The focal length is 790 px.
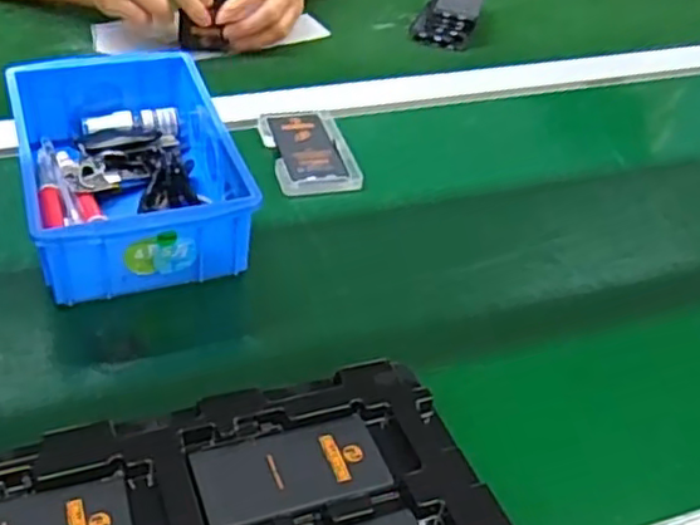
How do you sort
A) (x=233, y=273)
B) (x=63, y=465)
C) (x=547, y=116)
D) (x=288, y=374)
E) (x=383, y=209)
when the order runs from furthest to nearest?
(x=547, y=116) → (x=383, y=209) → (x=233, y=273) → (x=288, y=374) → (x=63, y=465)

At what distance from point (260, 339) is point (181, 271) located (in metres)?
0.067

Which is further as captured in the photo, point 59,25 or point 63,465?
point 59,25

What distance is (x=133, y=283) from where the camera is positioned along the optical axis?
1.587 feet

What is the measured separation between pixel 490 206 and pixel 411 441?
0.284 meters

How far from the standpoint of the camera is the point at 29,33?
0.731m

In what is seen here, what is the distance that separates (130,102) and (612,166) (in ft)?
1.318

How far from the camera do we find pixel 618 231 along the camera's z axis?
1.995 feet

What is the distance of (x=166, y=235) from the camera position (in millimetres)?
471

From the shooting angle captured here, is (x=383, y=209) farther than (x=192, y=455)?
Yes

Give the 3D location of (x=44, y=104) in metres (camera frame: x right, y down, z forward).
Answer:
(-0.231, -0.119, 0.585)

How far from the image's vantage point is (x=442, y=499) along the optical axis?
0.371 metres

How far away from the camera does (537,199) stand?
0.644 m

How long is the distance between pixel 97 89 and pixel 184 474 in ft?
1.158

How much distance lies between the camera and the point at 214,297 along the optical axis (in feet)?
1.662

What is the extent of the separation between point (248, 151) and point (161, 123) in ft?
0.239

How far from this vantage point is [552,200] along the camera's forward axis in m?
0.643

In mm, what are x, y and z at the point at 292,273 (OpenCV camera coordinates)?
(-40, 7, 536)

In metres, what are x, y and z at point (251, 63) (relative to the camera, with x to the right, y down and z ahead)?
(-0.094, -0.190, 0.753)

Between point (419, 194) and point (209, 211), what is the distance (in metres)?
0.206

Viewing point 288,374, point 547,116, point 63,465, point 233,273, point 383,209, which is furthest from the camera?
point 547,116

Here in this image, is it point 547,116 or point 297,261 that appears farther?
point 547,116

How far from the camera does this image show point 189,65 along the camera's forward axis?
0.595 metres
